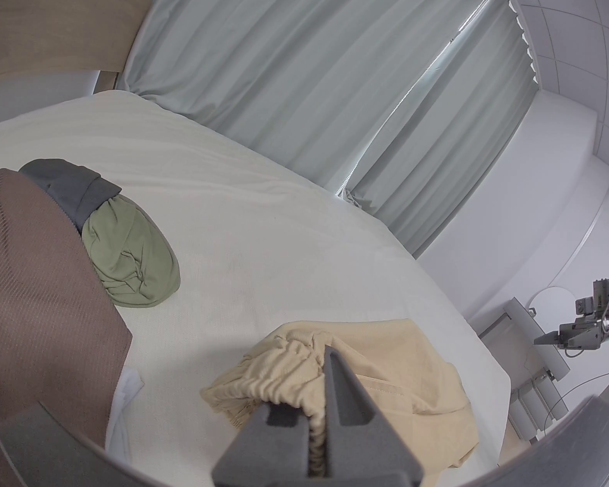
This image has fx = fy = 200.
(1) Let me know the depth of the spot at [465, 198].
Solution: 67.1 inches
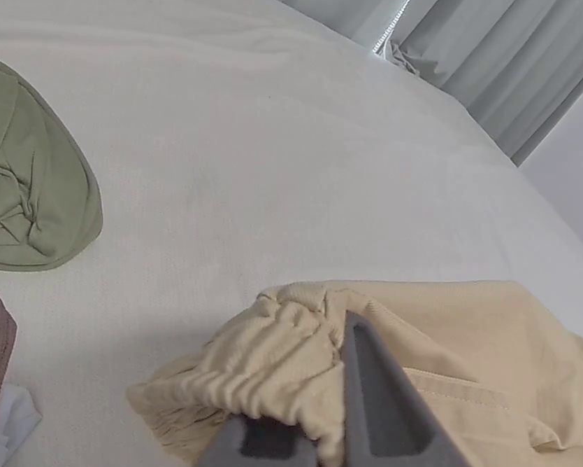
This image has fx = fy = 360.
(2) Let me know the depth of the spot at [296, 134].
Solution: 17.1 inches
